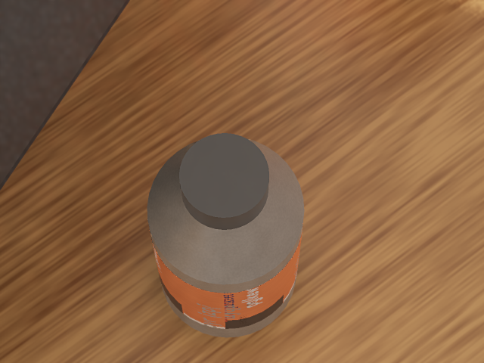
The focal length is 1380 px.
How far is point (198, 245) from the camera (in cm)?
47.6
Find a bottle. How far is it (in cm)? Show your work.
Position in the image: (226, 234)
Opposite edges: (150, 235), (301, 235)
Apparent size = 301 - 150 = 151 px
Actual size ≈ 5.3 cm
Distance = focal length * actual size / apparent size = 1380 * 5.3 / 151 = 48.4 cm
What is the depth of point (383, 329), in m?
0.559
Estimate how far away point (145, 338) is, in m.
0.558
